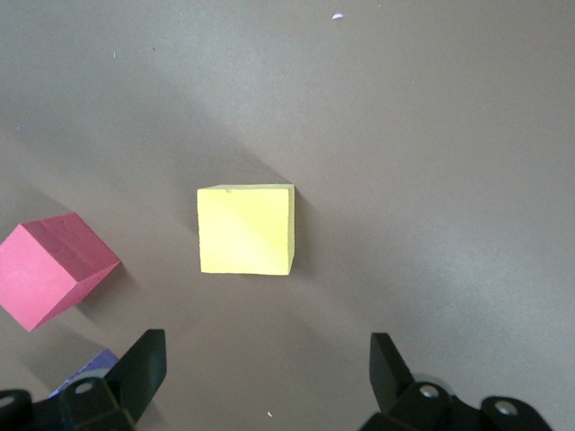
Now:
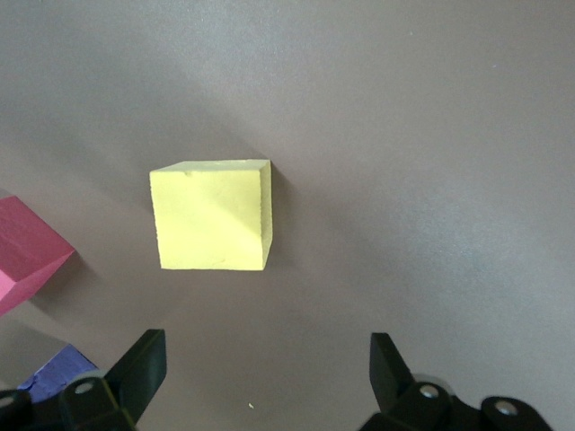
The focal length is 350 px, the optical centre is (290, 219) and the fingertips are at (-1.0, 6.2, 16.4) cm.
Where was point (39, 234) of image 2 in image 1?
[94, 245]
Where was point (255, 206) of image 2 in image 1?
[283, 218]
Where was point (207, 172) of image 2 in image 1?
[245, 190]
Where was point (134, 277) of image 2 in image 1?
[171, 285]
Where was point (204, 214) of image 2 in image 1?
[240, 225]
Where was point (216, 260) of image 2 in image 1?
[248, 265]
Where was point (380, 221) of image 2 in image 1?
[390, 239]
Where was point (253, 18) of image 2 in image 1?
[283, 70]
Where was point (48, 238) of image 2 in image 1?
[100, 249]
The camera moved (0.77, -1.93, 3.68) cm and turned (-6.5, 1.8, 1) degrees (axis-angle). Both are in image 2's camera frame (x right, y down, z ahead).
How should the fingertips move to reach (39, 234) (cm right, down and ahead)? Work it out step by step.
In image 1: (94, 245)
Lens distortion: small
Corrected for the turn = (94, 245) rotated by (6.5, -1.8, -1) degrees = (80, 209)
Parallax in x = 80 − 39 = 41 px
Pixels from centre = 80 − 290 = -210 px
Depth = (focal length × move right − pixels from centre × move ahead) / parallax = (350 × 0.77 − (-210) × 3.68) / 41 = (269.5 − (-772.8)) / 41 = 1042.3 / 41 = 25.4 cm
Right of the camera ≈ -18.4 cm
Down from the camera ≈ 1.1 cm
Offset = (right, down, depth) − fingertips = (-18.4, 1.1, 25.4) − (-1.0, 6.2, 16.4) = (-17.4, -5.1, 9.0) cm
Is that point where the fingertips would close? no
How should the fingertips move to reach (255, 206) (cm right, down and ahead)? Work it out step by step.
In image 1: (283, 218)
Lens distortion: small
Corrected for the turn = (283, 218) rotated by (6.5, -1.8, -1) degrees = (272, 178)
Parallax in y = 178 − 206 = -28 px
Pixels from centre = 178 − 219 = -41 px
Depth = (focal length × move down − pixels from centre × move ahead) / parallax = (350 × (-1.93) − (-41) × 3.68) / (-28) = (-675.5 − (-150.88)) / (-28) = -524.62 / (-28) = 18.7 cm
Right of the camera = (x − centre x) × depth / focal length = (255 − 290) × 18.7 / 350 = -1.9 cm
Down from the camera = (y − centre y) × depth / focal length = (206 − 219) × 18.7 / 350 = -0.7 cm
Offset = (right, down, depth) − fingertips = (-1.9, -0.7, 18.7) − (-1.0, 6.2, 16.4) = (-0.9, -6.9, 2.3) cm
Is that point where the fingertips would close? no
